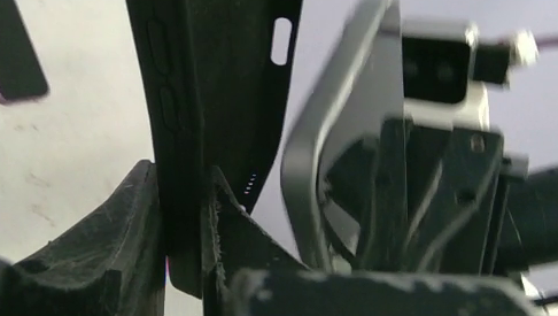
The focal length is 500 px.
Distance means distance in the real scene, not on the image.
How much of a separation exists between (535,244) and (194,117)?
0.280 m

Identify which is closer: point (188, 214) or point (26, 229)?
point (188, 214)

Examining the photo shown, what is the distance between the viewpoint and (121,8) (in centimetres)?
69.0

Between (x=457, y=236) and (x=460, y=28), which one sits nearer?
(x=457, y=236)

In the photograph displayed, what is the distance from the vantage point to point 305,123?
11.8cm

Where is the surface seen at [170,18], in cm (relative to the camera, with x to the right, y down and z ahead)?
(-1.7, -2.2, 7.7)

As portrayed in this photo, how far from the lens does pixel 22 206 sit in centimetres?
40.6

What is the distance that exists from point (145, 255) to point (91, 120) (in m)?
0.500

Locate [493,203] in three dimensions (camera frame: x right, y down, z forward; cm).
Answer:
(10.0, 2.1, 25.6)

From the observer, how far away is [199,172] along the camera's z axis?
0.359 ft

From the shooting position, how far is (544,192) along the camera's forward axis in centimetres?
31.9

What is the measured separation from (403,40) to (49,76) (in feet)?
1.236

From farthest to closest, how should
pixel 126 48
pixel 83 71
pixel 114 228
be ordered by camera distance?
pixel 126 48 > pixel 83 71 > pixel 114 228

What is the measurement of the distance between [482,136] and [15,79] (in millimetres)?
394

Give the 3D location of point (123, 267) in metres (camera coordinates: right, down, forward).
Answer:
(-0.024, 0.016, 0.074)

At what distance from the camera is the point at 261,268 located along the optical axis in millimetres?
77

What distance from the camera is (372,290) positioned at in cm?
3.5

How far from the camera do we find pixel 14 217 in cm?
39.5

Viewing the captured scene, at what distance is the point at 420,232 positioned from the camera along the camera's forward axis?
22.0cm

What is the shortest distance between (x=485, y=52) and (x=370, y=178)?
0.333 ft

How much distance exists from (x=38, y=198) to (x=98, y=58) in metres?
0.231

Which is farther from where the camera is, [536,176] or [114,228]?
[536,176]

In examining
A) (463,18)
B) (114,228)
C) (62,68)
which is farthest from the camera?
(463,18)
